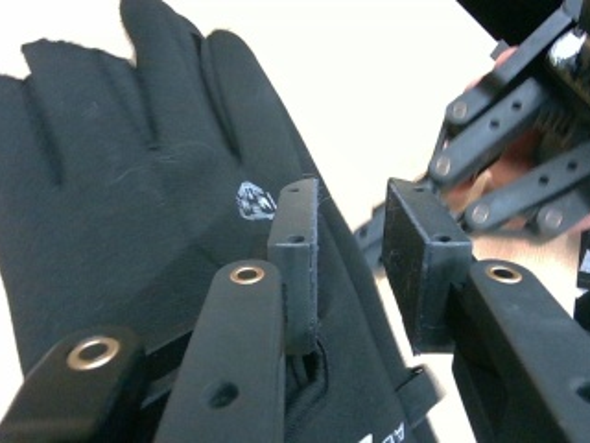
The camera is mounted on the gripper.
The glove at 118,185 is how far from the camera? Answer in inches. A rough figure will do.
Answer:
approx. 5 in
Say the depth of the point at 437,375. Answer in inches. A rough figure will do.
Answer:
approx. 6 in
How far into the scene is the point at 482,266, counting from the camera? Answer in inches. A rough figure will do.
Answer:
approx. 3 in
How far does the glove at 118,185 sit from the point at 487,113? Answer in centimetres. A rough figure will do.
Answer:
approx. 13 cm
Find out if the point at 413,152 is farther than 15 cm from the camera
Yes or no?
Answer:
yes
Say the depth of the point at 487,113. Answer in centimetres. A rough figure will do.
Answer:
approx. 14 cm
